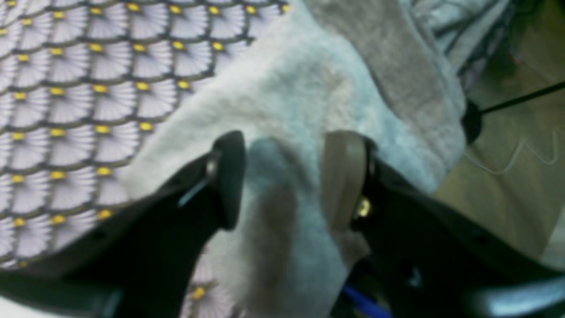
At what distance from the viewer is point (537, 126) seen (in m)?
0.98

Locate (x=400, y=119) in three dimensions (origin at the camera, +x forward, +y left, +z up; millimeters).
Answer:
(172, -81, 30)

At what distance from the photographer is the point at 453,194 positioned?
2.974 feet

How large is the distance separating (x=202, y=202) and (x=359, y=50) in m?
0.15

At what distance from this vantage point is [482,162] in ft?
3.07

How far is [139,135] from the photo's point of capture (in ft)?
0.51

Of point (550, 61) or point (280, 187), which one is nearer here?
point (280, 187)

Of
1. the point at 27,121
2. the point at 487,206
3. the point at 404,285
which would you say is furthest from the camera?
the point at 487,206

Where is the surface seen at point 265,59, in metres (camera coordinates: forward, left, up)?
(0.157, 0.014, 0.067)

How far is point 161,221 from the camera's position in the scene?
2.72 inches

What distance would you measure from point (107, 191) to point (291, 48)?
0.487ft

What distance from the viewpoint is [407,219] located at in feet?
0.24

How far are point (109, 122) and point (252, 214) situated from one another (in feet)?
0.36

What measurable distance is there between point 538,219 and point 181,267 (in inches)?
53.78

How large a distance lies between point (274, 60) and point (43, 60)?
0.15 metres

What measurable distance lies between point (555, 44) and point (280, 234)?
5.152 feet

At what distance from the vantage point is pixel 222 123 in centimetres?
15.3

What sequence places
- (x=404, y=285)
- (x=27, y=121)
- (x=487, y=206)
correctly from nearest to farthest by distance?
(x=404, y=285)
(x=27, y=121)
(x=487, y=206)

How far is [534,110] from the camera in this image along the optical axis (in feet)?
3.25

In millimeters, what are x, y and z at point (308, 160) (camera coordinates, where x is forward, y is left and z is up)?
(151, -13, 1)

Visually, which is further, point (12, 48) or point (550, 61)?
point (550, 61)

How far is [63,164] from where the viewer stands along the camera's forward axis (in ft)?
0.48
